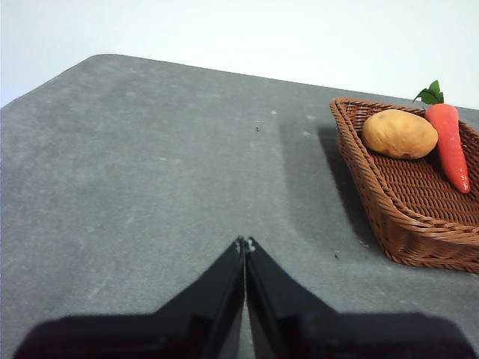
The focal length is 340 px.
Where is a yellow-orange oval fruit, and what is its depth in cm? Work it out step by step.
Position in the image: (397, 134)
Opposite edges: (392, 157), (406, 112)
Apparent size = √((406 − 392)² + (157 − 112)²) = 47 px
Actual size ≈ 6.0 cm
Distance = focal length × actual size ÷ apparent size = 340 × 6.0 ÷ 47 = 43.4 cm
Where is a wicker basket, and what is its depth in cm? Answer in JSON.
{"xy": [424, 224], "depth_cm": 25.5}
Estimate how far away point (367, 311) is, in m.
0.260
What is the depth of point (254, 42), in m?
0.691
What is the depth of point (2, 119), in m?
0.415
